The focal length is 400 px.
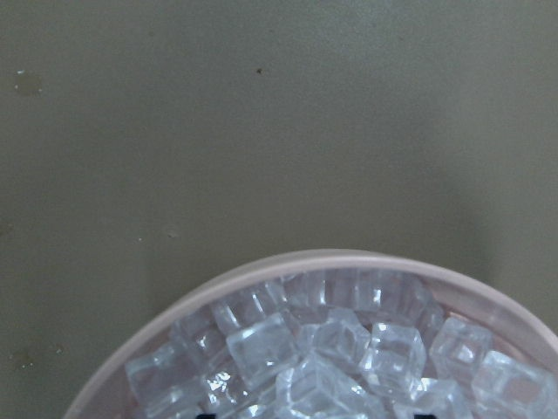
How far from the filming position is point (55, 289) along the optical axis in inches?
8.49

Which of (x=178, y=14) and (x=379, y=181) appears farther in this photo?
(x=379, y=181)

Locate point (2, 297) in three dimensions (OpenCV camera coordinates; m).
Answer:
(-0.148, 0.047, 0.214)

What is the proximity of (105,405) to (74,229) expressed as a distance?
95 millimetres

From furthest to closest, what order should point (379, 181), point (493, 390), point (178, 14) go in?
point (379, 181), point (178, 14), point (493, 390)

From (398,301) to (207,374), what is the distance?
8.4 centimetres

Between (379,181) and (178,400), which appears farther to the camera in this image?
(379,181)

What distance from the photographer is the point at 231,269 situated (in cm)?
22.1

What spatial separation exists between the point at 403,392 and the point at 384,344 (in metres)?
0.023

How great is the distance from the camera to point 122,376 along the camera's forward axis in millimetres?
155

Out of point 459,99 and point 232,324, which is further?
point 459,99

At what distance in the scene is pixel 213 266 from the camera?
8.68 inches

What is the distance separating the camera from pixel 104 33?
0.646ft

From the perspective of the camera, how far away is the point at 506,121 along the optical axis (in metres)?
0.220

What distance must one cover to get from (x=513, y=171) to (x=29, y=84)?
259 mm

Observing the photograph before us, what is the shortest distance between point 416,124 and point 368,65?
0.132 ft

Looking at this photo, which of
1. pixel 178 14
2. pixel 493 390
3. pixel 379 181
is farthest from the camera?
pixel 379 181

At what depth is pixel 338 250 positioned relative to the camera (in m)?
0.224

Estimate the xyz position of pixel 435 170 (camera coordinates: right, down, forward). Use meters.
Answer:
(0.085, -0.021, 0.222)

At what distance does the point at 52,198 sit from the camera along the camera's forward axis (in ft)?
0.682

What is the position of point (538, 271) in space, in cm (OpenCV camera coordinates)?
(15.2, 3.7, 23.6)

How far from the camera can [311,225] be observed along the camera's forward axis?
0.726 feet

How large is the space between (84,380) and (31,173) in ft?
0.383
